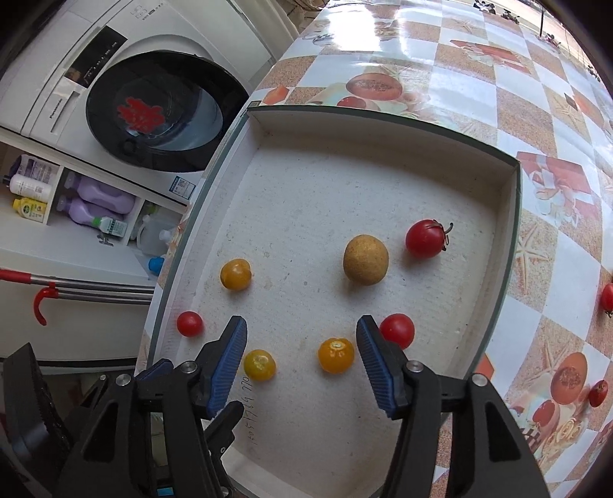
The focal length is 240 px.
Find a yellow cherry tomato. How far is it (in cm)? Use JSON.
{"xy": [335, 355], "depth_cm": 12.7}
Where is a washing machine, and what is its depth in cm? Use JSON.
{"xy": [160, 109], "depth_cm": 39.4}
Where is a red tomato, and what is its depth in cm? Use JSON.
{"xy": [397, 327], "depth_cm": 11.6}
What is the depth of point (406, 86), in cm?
15.2
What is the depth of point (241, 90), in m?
0.386
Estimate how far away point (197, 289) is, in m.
0.198
